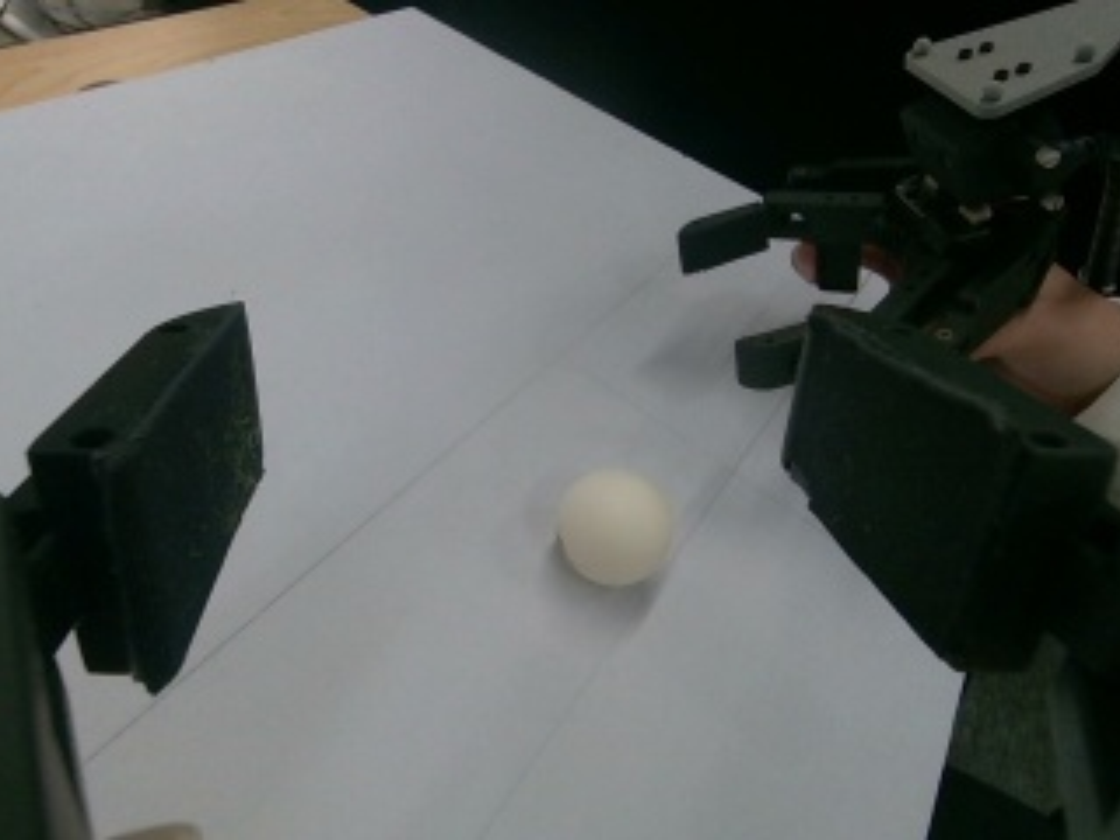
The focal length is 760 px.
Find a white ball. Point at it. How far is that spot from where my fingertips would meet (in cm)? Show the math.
Where the fingertips would meet: at (508, 387), depth ≈ 10.8 cm
White ball: at (614, 509), depth ≈ 24.8 cm
Ahead = object depth - fingertip depth = 24.8 - 10.8 = 14.0 cm
Right of the fingertips ≈ 4.1 cm
Down from the fingertips ≈ 3.4 cm
Total distance = sqrt(ahead^2 + right^2 + down^2) = sqrt(14.0^2 + 4.1^2 + 3.4^2) = 15.0 cm
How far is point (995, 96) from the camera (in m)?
0.262
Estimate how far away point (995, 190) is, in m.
0.273
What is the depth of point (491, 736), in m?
0.227
